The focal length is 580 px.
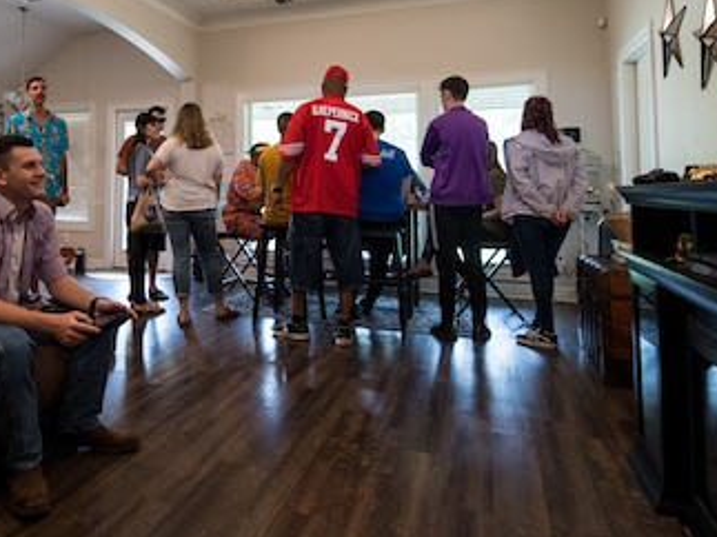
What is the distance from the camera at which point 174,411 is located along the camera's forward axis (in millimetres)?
2259

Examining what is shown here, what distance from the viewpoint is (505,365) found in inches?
130

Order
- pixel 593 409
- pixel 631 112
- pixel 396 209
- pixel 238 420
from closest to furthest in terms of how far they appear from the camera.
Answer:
pixel 238 420 → pixel 593 409 → pixel 396 209 → pixel 631 112

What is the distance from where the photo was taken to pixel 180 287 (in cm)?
377

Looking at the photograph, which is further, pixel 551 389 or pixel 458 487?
pixel 551 389

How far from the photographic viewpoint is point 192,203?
11.9 feet

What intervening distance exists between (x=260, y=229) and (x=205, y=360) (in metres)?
1.57

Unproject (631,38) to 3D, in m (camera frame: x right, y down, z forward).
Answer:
(2.00, -1.80, 5.01)

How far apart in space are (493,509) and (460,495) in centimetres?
10

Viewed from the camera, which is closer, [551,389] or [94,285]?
[551,389]

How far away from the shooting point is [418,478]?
1.91 m

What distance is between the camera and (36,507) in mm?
1425

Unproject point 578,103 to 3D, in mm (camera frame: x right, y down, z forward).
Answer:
(1954, -1586, 6043)

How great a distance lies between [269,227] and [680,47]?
8.70ft

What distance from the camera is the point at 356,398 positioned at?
2607 millimetres

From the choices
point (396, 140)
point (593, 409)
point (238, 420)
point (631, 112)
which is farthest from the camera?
point (396, 140)

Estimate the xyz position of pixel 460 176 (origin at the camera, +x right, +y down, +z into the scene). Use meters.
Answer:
(0.56, -0.57, 3.75)

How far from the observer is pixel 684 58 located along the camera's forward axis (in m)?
3.78

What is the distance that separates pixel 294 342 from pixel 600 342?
1551mm

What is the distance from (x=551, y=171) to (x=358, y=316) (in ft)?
5.30

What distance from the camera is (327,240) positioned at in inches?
141

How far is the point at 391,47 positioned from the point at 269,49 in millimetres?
1373
